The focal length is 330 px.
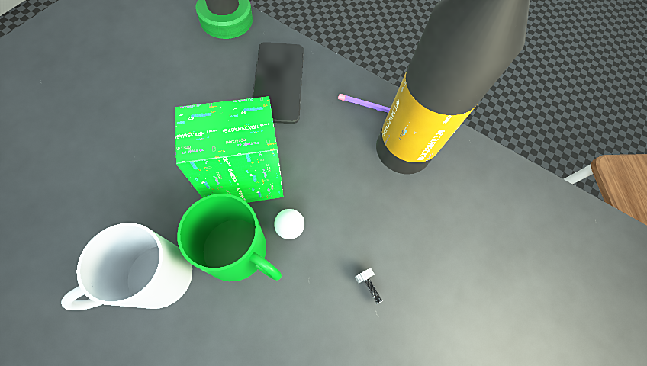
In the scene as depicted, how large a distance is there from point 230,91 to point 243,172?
21.9cm

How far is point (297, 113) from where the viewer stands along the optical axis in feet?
1.701

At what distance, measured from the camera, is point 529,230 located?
0.478 m

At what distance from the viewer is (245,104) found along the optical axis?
1.180 ft

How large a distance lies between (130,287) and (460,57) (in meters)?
0.447

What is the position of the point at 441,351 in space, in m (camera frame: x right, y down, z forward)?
(0.146, 0.209, 0.407)

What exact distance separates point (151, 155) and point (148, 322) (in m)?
0.229

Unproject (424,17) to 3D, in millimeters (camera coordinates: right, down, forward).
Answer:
(556, -913, 1813)

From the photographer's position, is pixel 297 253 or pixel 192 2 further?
pixel 192 2

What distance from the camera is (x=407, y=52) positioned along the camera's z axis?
170.2 centimetres

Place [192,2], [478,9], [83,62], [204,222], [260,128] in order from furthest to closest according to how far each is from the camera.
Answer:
[192,2] → [83,62] → [204,222] → [260,128] → [478,9]

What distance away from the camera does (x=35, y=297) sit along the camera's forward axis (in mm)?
399

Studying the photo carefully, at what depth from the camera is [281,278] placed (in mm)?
428

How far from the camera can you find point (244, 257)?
13.43 inches

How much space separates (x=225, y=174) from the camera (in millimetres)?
371

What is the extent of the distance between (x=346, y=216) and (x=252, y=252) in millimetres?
157

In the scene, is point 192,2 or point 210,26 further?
point 192,2

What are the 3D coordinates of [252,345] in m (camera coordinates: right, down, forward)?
(-0.085, 0.195, 0.396)

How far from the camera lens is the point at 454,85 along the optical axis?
315 mm

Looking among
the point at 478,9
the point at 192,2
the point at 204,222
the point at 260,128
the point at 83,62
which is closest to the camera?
the point at 478,9

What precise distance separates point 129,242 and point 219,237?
103mm

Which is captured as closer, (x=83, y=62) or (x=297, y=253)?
(x=297, y=253)

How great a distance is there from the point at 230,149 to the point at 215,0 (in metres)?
0.327
